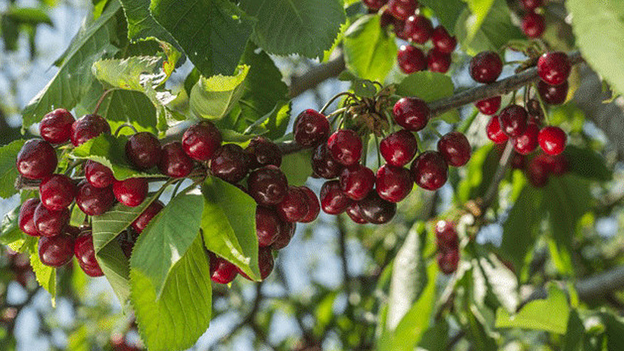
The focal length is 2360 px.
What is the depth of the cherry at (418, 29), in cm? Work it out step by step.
Endpoints: (403, 29), (433, 29)
Actual span ≈ 2.1 cm
Span in pixels = 433 - 403 = 30 px
Depth = focal length · actual span / span in pixels = 2360 · 2.1 / 30 = 165.2 cm
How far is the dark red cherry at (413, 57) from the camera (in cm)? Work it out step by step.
Endpoints: (396, 59), (427, 59)
Actual span ≈ 2.2 cm
Span in pixels = 427 - 396 = 31 px
Depth = focal length · actual span / span in pixels = 2360 · 2.2 / 31 = 167.5 cm
